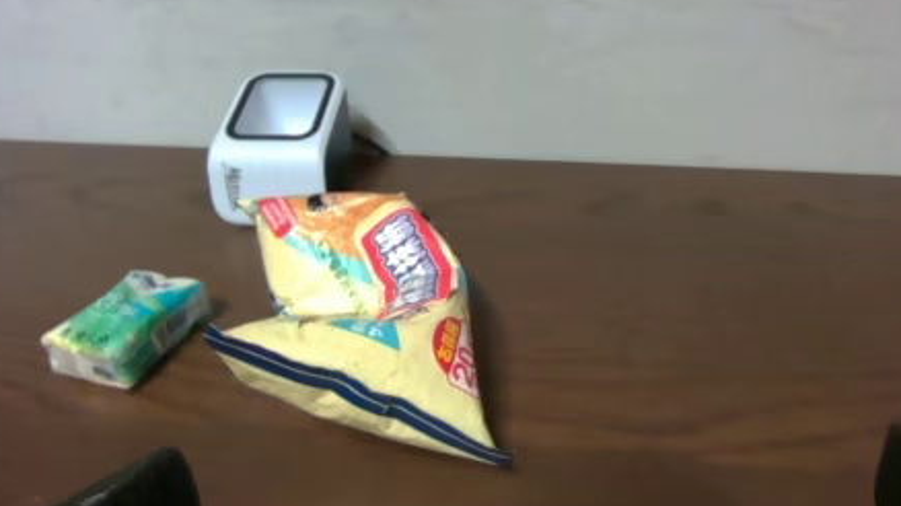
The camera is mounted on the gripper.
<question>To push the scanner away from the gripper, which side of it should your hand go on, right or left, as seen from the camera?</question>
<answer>Right.</answer>
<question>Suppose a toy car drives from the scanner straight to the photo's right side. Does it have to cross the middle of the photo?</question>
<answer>Yes.</answer>
